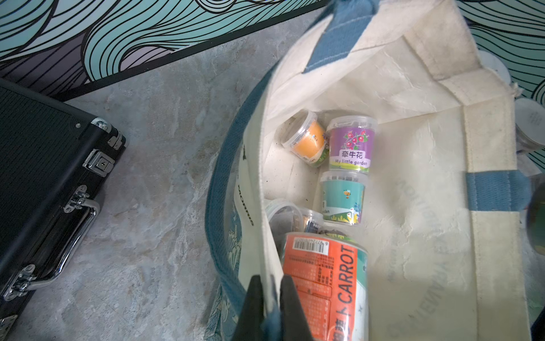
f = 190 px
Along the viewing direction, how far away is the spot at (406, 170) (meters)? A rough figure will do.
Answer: 0.26 meters
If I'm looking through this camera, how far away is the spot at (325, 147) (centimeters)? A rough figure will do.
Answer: 30 centimeters
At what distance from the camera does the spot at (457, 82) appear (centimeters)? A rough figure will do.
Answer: 18 centimeters
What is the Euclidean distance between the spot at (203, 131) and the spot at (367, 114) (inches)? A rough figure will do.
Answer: 10 inches
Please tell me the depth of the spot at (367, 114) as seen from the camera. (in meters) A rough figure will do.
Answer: 0.27 meters
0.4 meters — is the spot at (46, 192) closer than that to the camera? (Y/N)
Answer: Y
